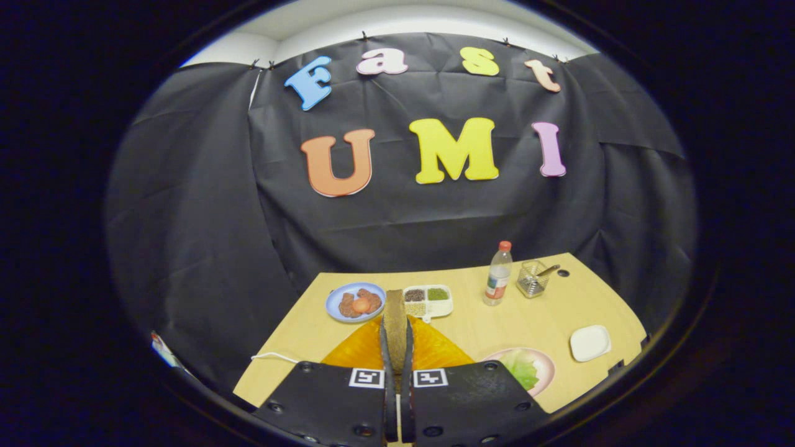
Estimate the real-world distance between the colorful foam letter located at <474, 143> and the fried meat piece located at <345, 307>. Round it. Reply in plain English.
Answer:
Roughly 83 cm.
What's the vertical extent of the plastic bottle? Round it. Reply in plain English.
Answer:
It stands 22 cm high.
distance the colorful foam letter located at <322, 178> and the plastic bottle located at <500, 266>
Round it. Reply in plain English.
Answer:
~74 cm
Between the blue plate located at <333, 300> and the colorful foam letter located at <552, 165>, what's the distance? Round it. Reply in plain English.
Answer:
111 cm or so.
